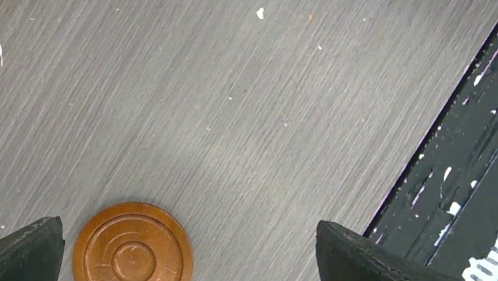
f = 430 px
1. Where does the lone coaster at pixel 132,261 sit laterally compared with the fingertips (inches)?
2.1 inches left.
